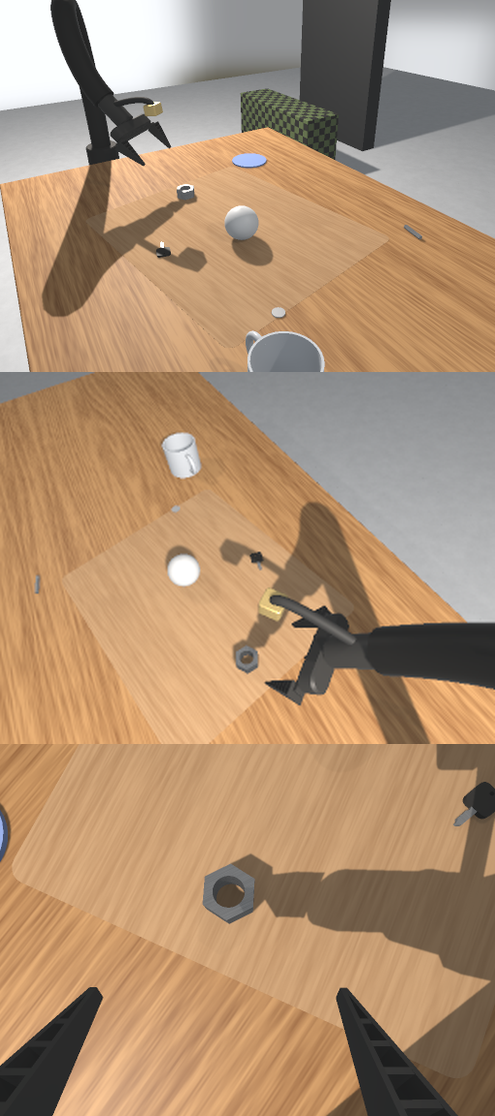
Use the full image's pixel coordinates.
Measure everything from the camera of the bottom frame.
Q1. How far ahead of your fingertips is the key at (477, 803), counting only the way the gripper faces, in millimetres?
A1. 162

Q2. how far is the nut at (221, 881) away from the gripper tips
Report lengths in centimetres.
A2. 11.1

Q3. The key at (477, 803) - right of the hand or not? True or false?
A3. True

